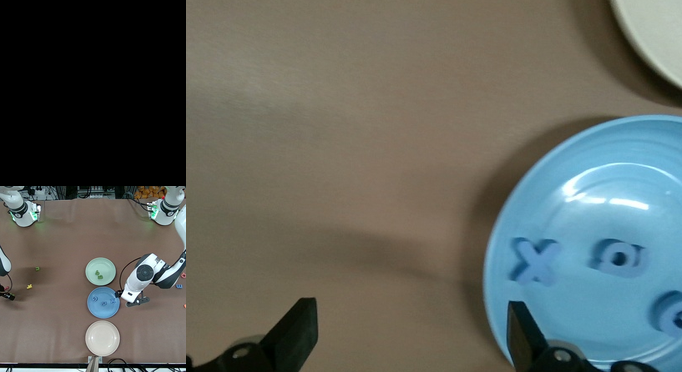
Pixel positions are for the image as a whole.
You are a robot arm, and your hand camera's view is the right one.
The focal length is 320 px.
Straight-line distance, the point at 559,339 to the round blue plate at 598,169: 12.3cm.
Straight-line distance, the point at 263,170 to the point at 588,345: 25.5cm.
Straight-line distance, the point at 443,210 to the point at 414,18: 12.2cm.
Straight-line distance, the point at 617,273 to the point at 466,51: 17.8cm.
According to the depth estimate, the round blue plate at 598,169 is 21.1cm from the camera.
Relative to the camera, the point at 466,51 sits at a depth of 20.5cm.
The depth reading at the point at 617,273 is 21.8cm.
